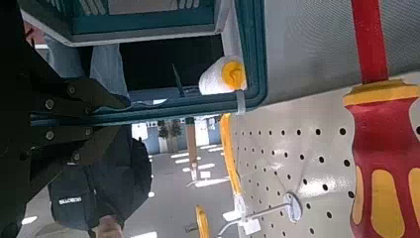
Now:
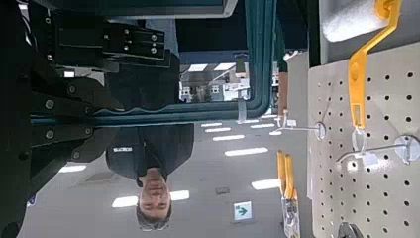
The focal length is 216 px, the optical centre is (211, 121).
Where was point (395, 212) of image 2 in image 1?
out of view
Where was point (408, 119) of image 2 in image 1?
[289, 176]
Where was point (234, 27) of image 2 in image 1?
[184, 64]
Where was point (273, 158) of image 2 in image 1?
hidden
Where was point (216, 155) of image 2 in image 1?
[184, 188]
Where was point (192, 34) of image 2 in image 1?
[141, 72]
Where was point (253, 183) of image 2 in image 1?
[224, 215]
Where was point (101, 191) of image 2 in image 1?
out of view
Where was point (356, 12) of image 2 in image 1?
[211, 79]
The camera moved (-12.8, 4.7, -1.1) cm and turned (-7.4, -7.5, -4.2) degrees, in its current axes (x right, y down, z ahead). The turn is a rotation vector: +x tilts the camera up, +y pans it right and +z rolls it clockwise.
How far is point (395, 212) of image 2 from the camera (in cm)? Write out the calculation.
In image 1: out of view, so can't triangulate
Estimated depth: about 30.8 cm
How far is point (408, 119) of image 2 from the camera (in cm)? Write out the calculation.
In image 1: (289, 176)
Lens distortion: small
Corrected for the turn = (289, 176) rotated by (7.4, 7.5, 4.2) degrees = (317, 156)
Disparity in x = 317 - 408 = -91 px
Pixels from centre = 317 - 211 = 106 px
Depth = (focal length * move right - pixels from centre * move ahead) / disparity = (216 * (-12.8) - 106 * (-1.1)) / (-91) = (-2764.8 - (-116.6)) / (-91) = -2648.2 / (-91) = 29.1 cm
